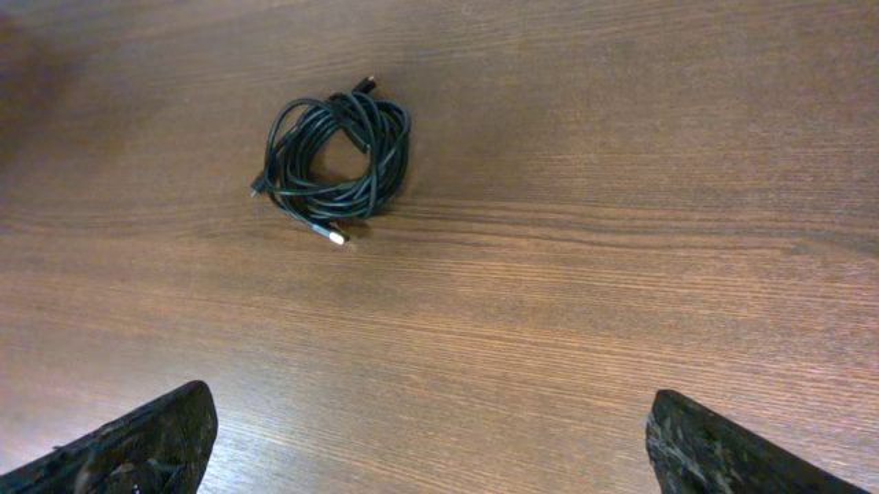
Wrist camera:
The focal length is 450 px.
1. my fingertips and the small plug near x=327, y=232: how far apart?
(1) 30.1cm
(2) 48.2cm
(1)
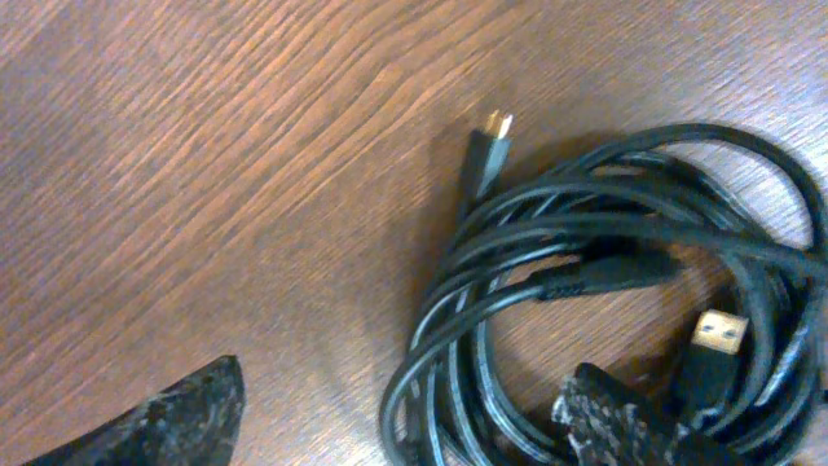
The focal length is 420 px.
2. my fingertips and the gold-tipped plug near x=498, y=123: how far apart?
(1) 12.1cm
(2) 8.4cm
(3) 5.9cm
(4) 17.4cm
(2)
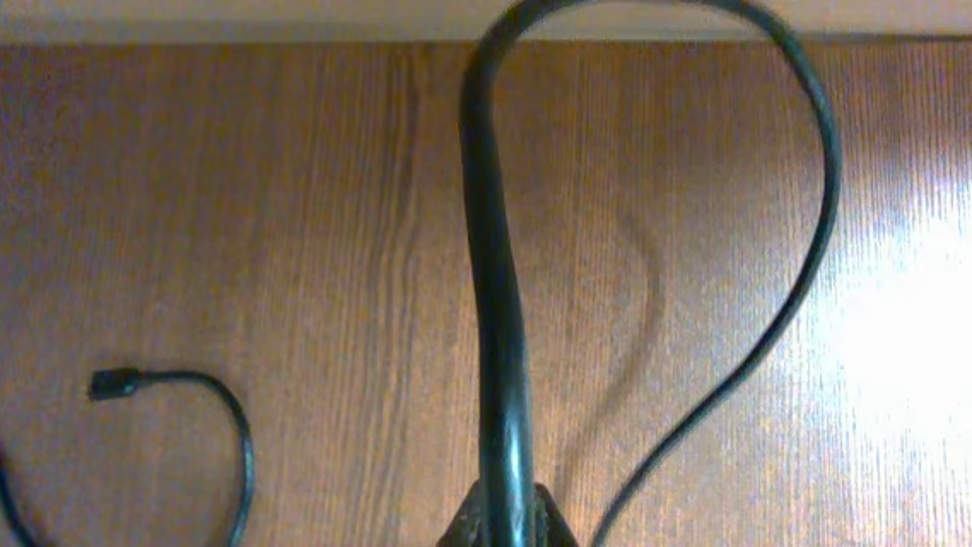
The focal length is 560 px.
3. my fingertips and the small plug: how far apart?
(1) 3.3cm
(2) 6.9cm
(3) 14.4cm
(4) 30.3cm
(4)
